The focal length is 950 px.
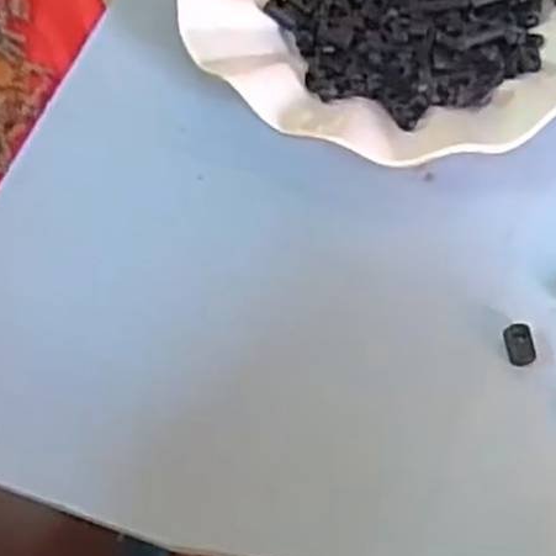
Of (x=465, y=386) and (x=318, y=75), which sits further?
(x=318, y=75)

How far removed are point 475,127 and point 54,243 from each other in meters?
0.173

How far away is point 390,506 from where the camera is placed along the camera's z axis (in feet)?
1.114

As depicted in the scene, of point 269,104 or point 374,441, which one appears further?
point 269,104

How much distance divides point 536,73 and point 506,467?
6.61 inches

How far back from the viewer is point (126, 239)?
382mm

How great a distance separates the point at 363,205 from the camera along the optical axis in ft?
1.244

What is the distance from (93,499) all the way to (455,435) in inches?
5.20

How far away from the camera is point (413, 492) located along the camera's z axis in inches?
13.42

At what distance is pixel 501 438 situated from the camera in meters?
0.346

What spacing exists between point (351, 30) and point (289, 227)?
96mm

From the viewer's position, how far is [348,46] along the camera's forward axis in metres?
0.409

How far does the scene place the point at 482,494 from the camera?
1.109 ft

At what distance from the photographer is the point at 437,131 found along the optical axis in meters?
0.386

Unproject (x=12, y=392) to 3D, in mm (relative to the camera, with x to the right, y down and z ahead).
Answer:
(-96, 43, 363)

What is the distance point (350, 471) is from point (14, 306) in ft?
0.462

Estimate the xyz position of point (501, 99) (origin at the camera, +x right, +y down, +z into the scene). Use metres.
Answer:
(0.093, -0.074, 0.393)

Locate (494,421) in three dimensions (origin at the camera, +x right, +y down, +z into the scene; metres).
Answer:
(0.081, 0.054, 0.349)

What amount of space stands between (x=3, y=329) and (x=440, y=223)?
0.171 metres

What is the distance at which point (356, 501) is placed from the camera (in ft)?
1.117
